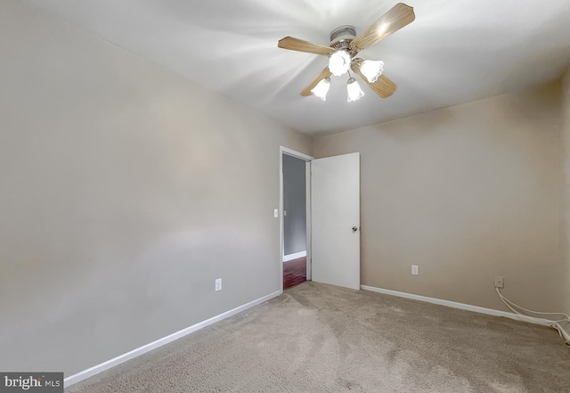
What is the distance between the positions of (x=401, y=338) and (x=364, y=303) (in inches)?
31.7

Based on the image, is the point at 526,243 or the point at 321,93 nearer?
the point at 321,93

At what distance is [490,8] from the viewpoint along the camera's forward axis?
1458mm

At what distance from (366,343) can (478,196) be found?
2.03 meters

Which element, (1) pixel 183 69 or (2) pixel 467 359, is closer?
(2) pixel 467 359

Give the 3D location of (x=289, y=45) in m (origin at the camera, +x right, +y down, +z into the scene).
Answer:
(0.02, -0.91, 1.45)

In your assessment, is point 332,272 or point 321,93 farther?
point 332,272

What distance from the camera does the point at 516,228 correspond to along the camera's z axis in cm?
247

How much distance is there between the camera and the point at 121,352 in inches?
69.8

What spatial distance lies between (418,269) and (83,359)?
3367mm

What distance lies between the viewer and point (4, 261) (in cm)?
135

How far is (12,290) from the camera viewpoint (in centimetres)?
137

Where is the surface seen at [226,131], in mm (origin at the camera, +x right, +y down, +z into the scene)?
(-642, -716, 2621)

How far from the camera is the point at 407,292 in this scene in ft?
10.2

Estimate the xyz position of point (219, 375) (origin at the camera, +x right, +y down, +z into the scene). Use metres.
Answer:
(-0.45, 1.23, 1.63)

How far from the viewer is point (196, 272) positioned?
7.50 ft

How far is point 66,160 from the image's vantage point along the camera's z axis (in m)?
1.58

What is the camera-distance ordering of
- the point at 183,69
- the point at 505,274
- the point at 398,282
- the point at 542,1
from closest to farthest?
the point at 542,1 < the point at 183,69 < the point at 505,274 < the point at 398,282

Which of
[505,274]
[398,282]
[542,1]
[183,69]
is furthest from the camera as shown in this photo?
[398,282]

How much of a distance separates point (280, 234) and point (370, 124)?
2.03m

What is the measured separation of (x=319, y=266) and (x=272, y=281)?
97 centimetres

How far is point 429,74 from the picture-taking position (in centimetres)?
216

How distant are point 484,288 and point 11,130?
13.8 ft
